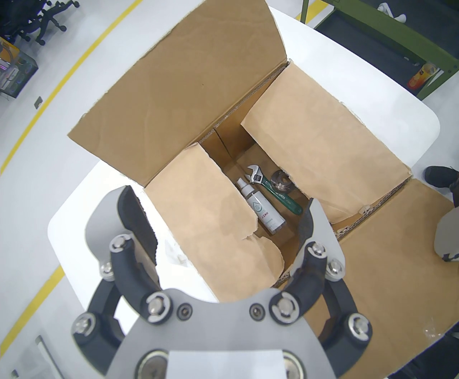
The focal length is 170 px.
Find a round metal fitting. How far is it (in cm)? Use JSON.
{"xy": [152, 366], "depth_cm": 4.7}
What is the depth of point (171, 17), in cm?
133.9
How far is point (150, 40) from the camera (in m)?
1.351
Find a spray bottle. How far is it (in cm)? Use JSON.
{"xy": [259, 203], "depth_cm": 35.8}
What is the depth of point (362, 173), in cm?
22.0
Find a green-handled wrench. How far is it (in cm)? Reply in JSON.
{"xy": [257, 177], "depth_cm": 39.5}
